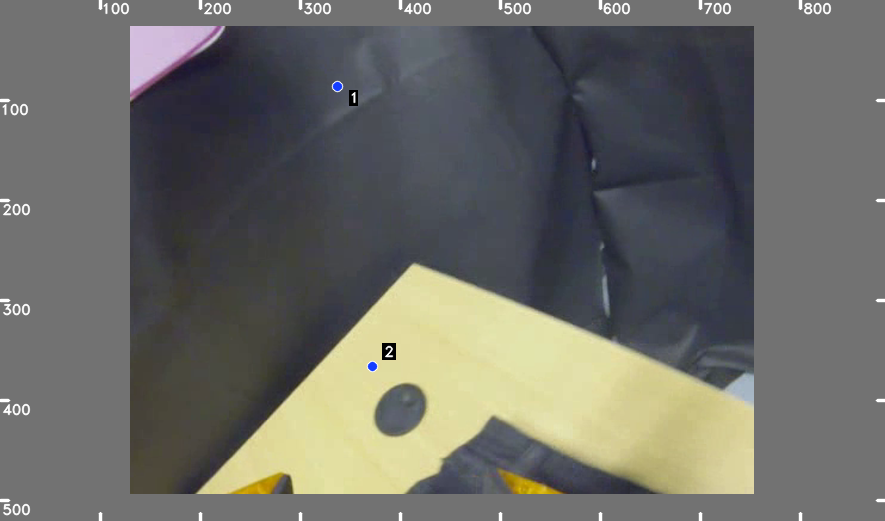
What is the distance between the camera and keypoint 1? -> 0.417 metres
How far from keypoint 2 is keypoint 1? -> 0.378 metres
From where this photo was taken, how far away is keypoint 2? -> 0.384 metres
